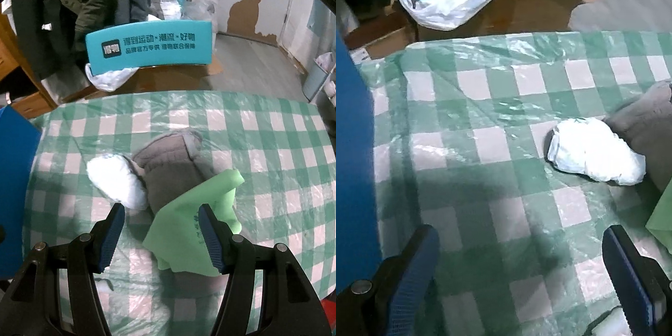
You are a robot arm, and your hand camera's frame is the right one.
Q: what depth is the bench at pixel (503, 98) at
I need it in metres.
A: 0.281 m
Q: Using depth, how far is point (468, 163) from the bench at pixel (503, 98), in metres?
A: 0.078 m
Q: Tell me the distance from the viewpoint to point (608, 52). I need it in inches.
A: 12.2 in
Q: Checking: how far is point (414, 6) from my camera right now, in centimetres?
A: 40.3 cm
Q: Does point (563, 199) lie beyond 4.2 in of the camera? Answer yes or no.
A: Yes
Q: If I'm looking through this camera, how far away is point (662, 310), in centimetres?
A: 6.4 cm
